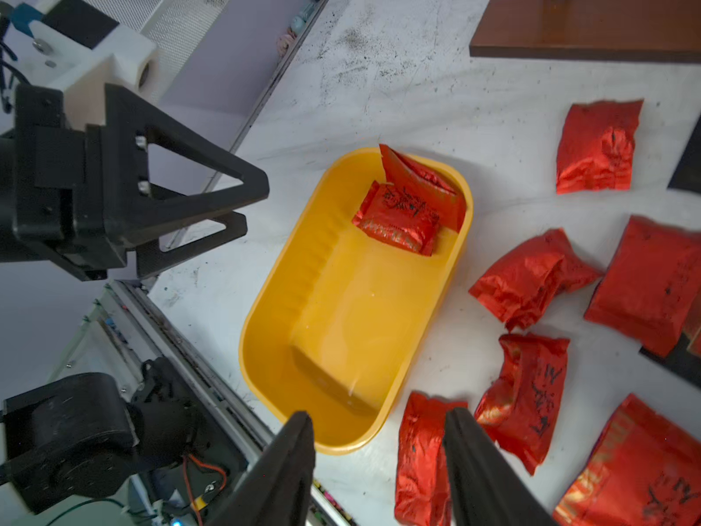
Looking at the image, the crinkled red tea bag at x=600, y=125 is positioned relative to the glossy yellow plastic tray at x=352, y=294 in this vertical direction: up.
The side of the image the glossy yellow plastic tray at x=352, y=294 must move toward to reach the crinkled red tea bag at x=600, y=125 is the right.
